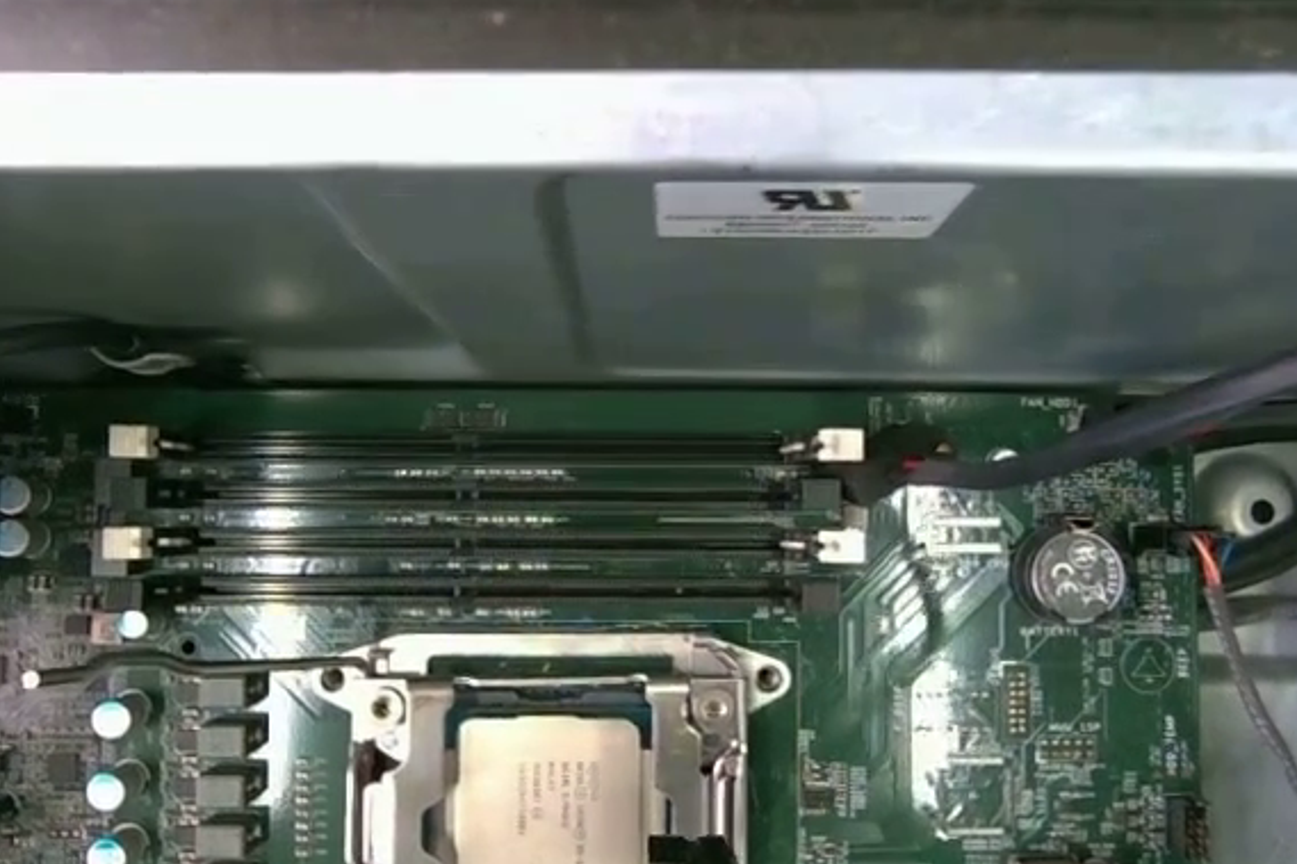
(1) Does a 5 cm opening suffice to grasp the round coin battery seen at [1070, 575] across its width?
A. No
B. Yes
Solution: B. Yes
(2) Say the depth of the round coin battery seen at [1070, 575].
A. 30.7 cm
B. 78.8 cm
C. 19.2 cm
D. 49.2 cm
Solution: C. 19.2 cm
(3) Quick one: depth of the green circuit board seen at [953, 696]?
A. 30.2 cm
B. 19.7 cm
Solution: B. 19.7 cm
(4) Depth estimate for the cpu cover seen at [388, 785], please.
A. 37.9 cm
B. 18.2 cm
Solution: B. 18.2 cm
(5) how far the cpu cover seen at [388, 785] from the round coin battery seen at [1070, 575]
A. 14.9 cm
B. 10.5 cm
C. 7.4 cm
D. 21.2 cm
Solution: A. 14.9 cm
